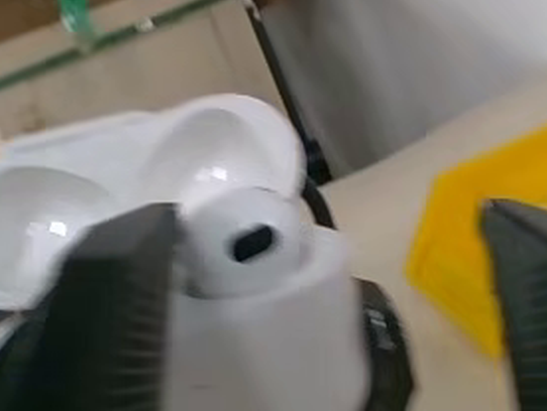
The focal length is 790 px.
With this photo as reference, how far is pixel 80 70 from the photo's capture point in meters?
1.058

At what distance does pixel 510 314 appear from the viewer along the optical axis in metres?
0.093

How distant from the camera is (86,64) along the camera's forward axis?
106.0 centimetres

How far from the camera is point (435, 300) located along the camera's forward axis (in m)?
0.462

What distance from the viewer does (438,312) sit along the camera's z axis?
19.31 inches
